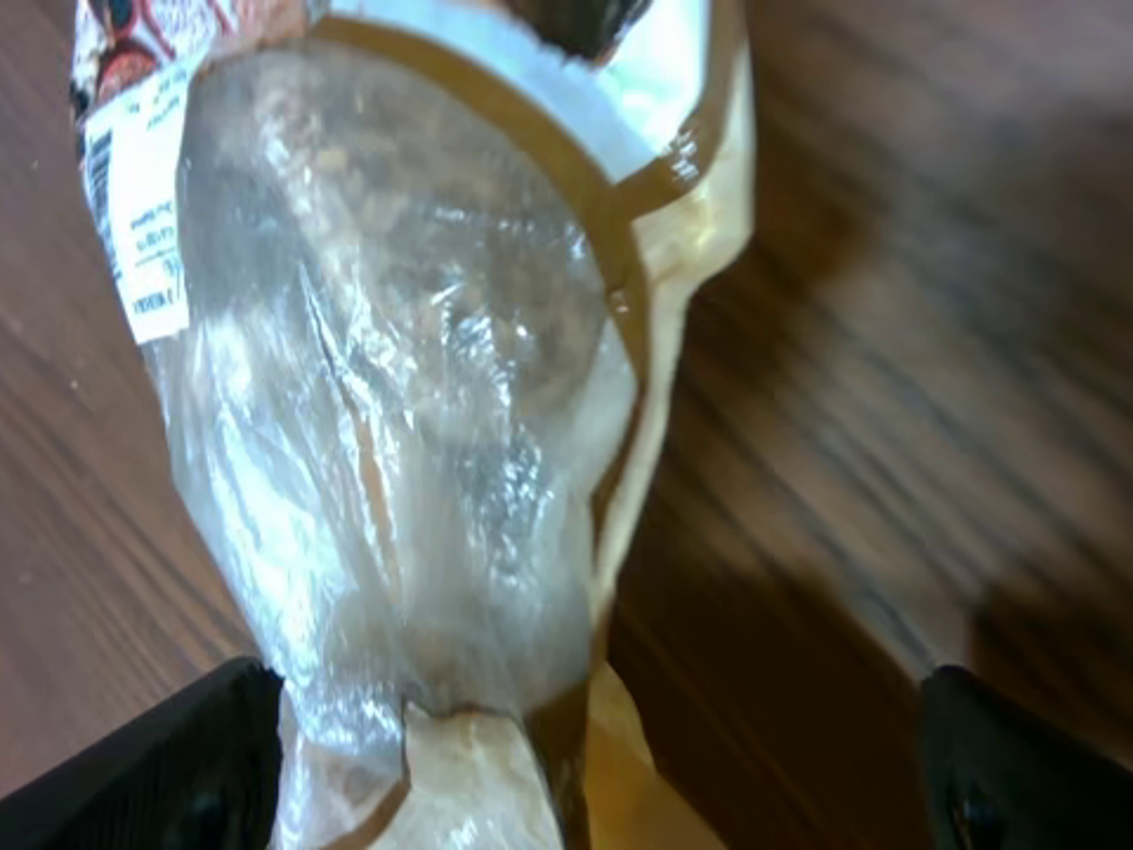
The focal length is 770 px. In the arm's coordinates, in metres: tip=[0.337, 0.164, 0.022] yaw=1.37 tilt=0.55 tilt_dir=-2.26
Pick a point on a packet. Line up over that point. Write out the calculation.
Packet: pixel (421, 197)
Where the gripper would land: (710, 610)
Offset right in the picture: about -0.017 m
Offset up in the picture: about 0.060 m
Picture right, in the arm's axes = (cos(yaw), sin(yaw)) = (cos(1.37), sin(1.37)) = (0.199, 0.980)
Picture up, in the arm's axes = (-sin(yaw), cos(yaw)) = (-0.980, 0.199)
Move = offset right * picture right + offset up * picture up = -0.017 * (0.199, 0.980) + 0.060 * (-0.980, 0.199) = (-0.062, -0.005) m
Goal = tip + move = (0.337, 0.164) + (-0.062, -0.005) = (0.275, 0.159) m
Length of the move = sqrt((-0.062)^2 + (-0.005)^2) = 0.062 m
Lined up to begin with (within 0.02 m)? 0.062 >= 0.02, so no
